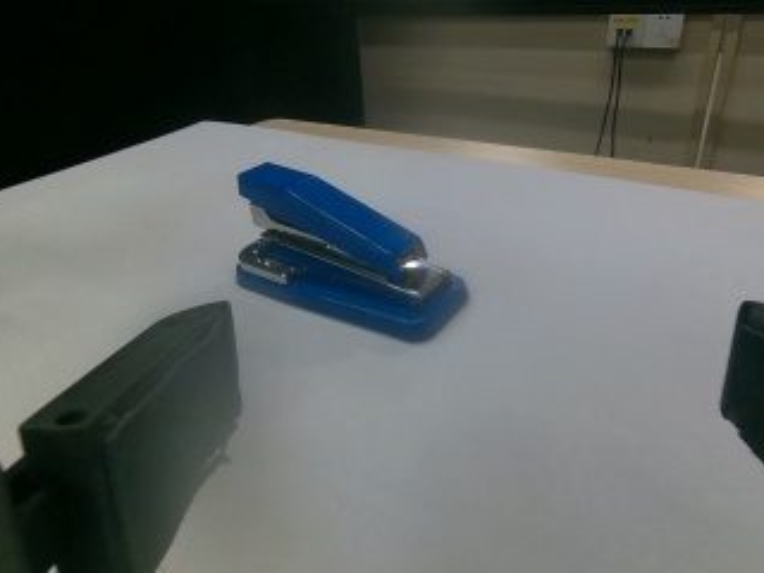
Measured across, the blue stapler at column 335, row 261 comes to 5.8 cm.
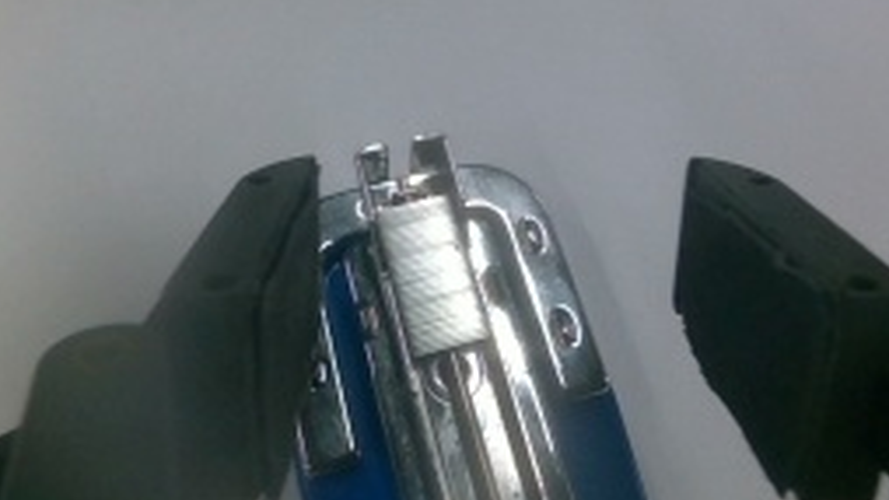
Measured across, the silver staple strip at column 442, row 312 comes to 1.1 cm.
